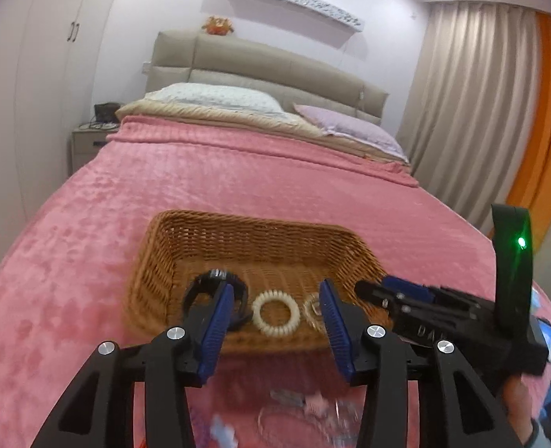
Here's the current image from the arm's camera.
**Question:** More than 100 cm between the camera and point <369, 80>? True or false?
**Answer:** True

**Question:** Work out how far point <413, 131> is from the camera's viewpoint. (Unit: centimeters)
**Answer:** 200.7 cm

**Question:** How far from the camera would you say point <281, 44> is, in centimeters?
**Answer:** 150.3 cm

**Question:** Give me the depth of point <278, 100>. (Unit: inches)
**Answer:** 59.6 in

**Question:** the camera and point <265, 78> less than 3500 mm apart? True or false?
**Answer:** True

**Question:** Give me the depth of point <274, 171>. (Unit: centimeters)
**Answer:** 74.9 cm

